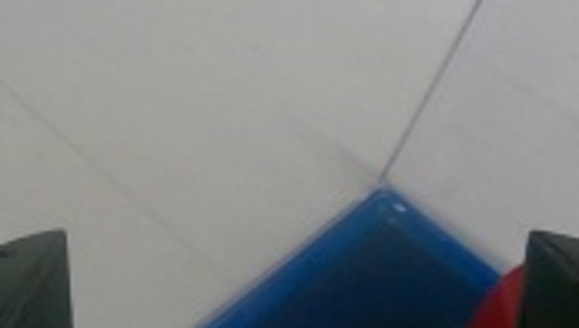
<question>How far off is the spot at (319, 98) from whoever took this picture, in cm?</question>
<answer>28.7</answer>
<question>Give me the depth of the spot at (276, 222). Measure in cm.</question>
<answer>24.5</answer>
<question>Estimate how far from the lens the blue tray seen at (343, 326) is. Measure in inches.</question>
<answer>8.1</answer>
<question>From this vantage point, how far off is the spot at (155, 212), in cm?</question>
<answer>24.3</answer>
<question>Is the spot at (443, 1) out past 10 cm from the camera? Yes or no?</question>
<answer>Yes</answer>
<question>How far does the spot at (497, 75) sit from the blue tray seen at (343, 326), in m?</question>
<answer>0.089</answer>
